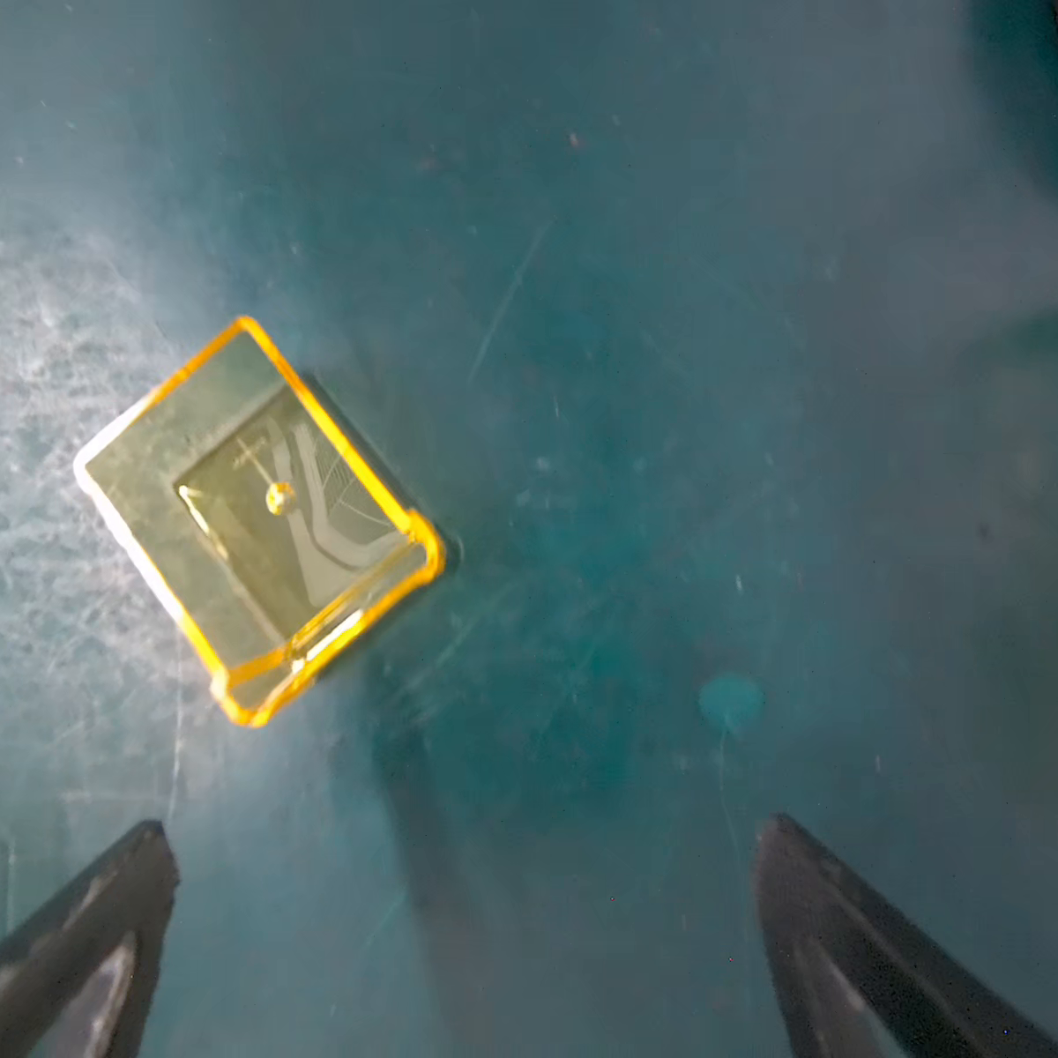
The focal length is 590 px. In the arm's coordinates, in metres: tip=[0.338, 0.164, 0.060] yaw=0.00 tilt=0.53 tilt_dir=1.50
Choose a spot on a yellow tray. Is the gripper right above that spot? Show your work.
Yellow tray: pixel (270, 538)
Where the gripper would land: (447, 756)
Offset right in the picture ≈ -0.043 m
Offset up in the picture ≈ 0.049 m
Picture right, in the arm's axes = (cos(yaw), sin(yaw)) = (cos(0.00), sin(0.00)) = (1.000, 0.000)
Picture up, in the arm's axes = (-sin(yaw), cos(yaw)) = (0.000, 1.000)
Move = offset right × picture right + offset up × picture up = -0.043 × (1.000, 0.000) + 0.049 × (0.000, 1.000) = (-0.043, 0.049) m
Target = tip + move = (0.338, 0.164) + (-0.043, 0.049) = (0.295, 0.213) m
Length of the move = √((-0.043)² + 0.049²) = 0.065 m
Lined up (within 0.02 m)? 0.065 ≥ 0.02, so no
